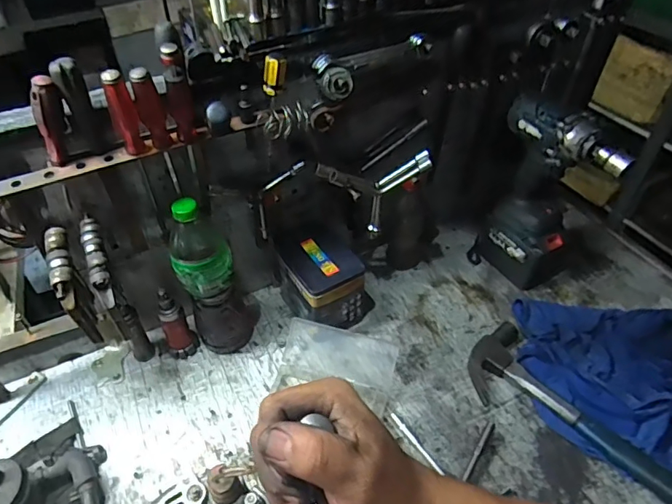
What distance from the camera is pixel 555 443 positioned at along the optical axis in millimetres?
664

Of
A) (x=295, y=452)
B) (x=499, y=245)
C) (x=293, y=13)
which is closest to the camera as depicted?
(x=295, y=452)

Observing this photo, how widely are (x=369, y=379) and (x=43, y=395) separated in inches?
19.37

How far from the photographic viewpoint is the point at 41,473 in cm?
58.3

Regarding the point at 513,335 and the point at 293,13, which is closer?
the point at 293,13

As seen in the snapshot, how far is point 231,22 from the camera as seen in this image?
544mm

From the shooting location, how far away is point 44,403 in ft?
2.285

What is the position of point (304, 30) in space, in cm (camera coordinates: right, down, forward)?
(-3.7, -25.6, 56.5)

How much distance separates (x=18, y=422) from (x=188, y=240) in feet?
1.270

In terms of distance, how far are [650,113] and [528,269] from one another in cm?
98.0

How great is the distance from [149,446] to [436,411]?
15.72 inches

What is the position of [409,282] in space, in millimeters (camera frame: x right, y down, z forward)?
(125, 53, 856)

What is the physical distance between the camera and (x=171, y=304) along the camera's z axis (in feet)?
2.282

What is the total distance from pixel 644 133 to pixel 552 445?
3.903 feet

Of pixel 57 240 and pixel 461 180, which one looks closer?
pixel 57 240

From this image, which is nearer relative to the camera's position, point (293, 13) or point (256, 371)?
point (293, 13)

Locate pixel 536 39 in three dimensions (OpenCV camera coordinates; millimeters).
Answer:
(271, -288, 686)

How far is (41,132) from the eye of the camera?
1.584 feet

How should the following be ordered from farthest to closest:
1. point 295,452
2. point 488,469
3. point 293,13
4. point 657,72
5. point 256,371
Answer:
1. point 657,72
2. point 256,371
3. point 488,469
4. point 293,13
5. point 295,452

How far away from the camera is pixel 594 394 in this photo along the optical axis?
0.681m

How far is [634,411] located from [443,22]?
1.824ft

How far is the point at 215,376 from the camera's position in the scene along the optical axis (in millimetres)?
728

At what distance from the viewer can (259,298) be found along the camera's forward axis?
0.830 metres
